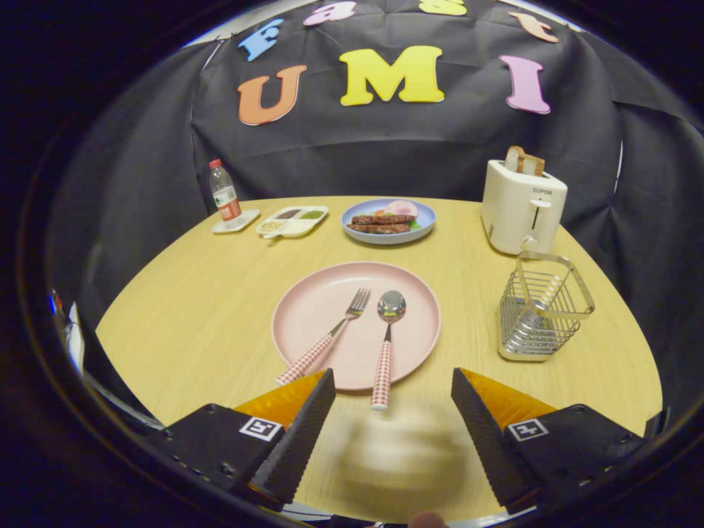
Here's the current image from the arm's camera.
Prompt: Give me the depth of the spoon at 386,345. Give it in centimeters.
Response: 23.2cm.

Prompt: Which of these two is further from the camera: the cream toaster at 522,209, the divided white dish at 292,221?
Response: The divided white dish.

Prompt: How far back is the round light-wood tabletop at 205,323 relative to the fork at 328,339, as seen by the camera, in centimeters?
Response: 6.7cm.

